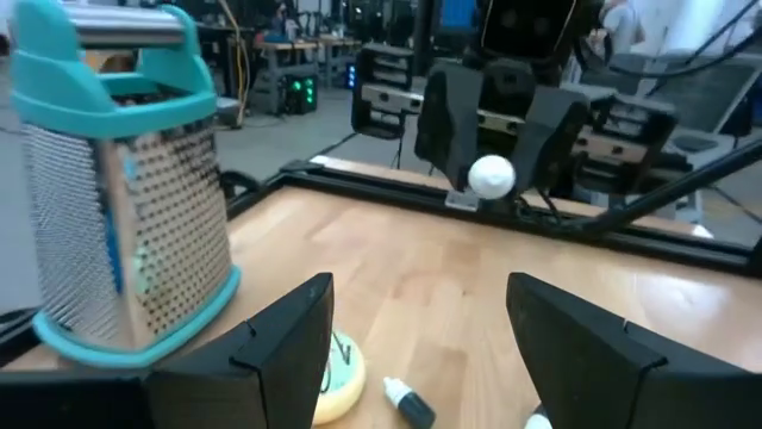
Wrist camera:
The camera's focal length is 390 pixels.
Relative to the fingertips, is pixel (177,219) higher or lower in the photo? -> Higher.
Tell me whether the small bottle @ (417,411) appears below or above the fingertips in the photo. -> Below.
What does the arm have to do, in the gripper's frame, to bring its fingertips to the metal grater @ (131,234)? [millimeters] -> Left: 182 mm, down: 43 mm and forward: 142 mm.
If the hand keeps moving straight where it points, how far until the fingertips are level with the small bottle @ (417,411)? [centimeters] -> 12.2 cm.
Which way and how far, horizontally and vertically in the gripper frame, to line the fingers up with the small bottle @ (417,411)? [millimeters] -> Right: 14 mm and down: 176 mm.
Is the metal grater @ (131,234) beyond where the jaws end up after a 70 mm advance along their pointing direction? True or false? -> True.
